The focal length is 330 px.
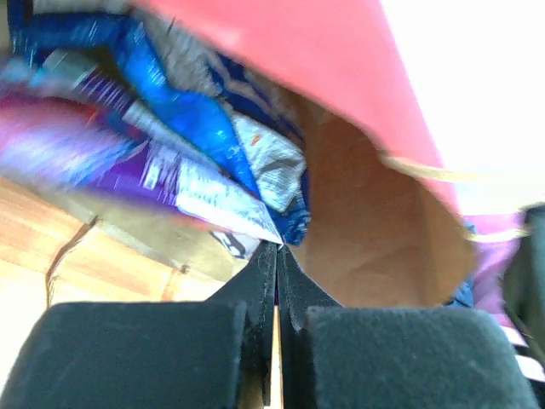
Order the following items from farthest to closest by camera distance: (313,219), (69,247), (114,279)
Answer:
(313,219), (114,279), (69,247)

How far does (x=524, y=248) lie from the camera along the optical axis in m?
0.162

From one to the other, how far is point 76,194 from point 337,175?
0.829ft

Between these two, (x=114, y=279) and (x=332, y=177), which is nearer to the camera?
(x=114, y=279)

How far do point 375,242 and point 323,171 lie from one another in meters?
0.110

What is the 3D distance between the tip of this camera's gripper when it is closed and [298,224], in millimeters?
147

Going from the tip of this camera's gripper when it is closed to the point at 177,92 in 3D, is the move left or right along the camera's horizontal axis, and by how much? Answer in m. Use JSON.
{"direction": "left", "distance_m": 0.052}

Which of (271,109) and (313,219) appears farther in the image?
(313,219)

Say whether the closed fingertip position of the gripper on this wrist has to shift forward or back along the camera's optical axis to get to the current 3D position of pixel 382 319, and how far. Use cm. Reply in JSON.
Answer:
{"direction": "back", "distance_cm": 11.5}

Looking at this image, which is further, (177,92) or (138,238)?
(138,238)

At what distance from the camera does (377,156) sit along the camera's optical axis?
346mm

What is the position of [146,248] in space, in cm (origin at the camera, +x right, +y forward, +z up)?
(-9.0, 22.7, -2.8)

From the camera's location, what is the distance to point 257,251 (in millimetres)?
128

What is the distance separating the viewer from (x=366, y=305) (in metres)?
0.281

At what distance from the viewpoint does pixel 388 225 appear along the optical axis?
0.305m

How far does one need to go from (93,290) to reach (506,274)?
0.798 ft

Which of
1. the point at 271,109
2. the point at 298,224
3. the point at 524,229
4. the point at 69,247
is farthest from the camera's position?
the point at 298,224

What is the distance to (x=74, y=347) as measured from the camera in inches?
1.25

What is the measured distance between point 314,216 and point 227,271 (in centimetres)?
12.4

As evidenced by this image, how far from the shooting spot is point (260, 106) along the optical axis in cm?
25.3

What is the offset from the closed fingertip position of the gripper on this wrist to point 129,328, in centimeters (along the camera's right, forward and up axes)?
(-1.4, -11.6, 0.6)

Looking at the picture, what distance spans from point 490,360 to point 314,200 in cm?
34.2

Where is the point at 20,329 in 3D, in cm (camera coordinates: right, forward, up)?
(-13.0, 16.7, -6.2)

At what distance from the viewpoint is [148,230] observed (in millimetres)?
229

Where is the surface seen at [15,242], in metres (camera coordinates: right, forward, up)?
(-0.134, 0.168, -0.018)

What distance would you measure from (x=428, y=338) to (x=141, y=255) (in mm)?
220

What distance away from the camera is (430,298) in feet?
0.824
